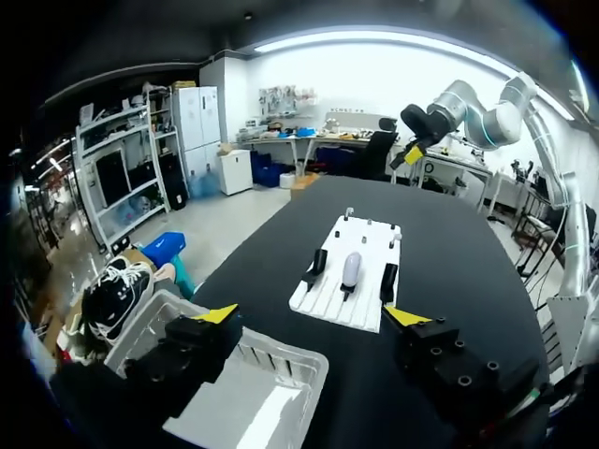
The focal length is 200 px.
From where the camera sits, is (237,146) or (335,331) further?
(237,146)

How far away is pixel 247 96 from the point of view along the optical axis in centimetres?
305.1

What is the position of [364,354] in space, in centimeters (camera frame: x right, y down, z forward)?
(6.7, 15.6, 21.8)

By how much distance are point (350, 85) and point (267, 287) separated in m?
3.291

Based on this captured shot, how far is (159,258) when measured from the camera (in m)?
0.933

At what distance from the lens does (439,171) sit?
2486mm

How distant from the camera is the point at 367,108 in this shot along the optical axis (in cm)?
252.3

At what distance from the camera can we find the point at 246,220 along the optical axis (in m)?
2.114

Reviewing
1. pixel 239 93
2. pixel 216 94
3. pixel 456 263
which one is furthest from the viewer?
pixel 239 93

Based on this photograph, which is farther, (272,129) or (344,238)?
(272,129)

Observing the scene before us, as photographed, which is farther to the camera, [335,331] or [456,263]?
[456,263]

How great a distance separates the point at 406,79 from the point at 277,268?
3292 mm

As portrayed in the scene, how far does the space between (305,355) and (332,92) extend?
3441mm

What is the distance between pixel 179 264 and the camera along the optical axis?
1.032 m

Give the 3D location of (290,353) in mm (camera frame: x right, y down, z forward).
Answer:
(-21, 108, 158)

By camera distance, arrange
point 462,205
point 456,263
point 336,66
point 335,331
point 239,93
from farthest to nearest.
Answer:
point 239,93, point 336,66, point 462,205, point 456,263, point 335,331

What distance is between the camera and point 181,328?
62mm

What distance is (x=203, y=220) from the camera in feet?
7.163

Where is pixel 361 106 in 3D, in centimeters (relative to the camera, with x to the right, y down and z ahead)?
(75.8, -201.9, 254.0)

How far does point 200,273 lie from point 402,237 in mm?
1530

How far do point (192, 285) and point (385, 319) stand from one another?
4.169 feet

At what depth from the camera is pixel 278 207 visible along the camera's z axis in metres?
2.355

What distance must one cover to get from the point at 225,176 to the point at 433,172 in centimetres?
311.2
